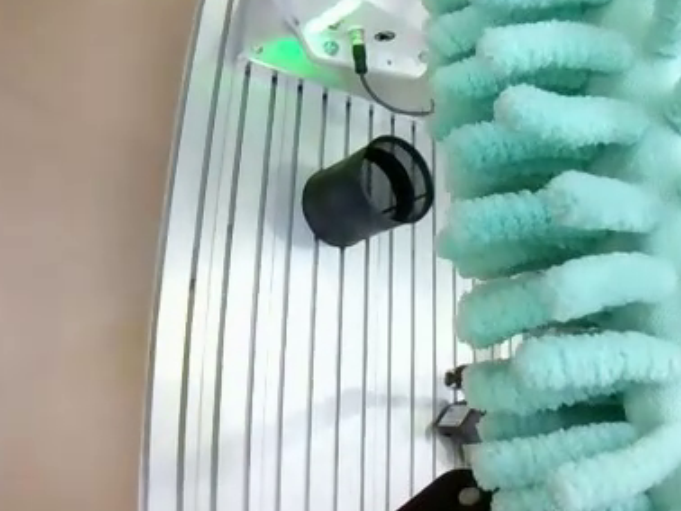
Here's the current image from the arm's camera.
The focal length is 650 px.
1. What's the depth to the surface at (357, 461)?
51.2cm, roughly.
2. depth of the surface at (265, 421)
I'd say 45.8cm.
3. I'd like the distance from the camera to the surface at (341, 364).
Roughly 51.1cm from the viewpoint.
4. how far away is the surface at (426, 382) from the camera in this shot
About 57.3cm from the camera.
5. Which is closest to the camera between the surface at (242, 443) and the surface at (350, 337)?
Should be the surface at (242, 443).
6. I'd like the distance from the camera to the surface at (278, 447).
46.3cm or so.
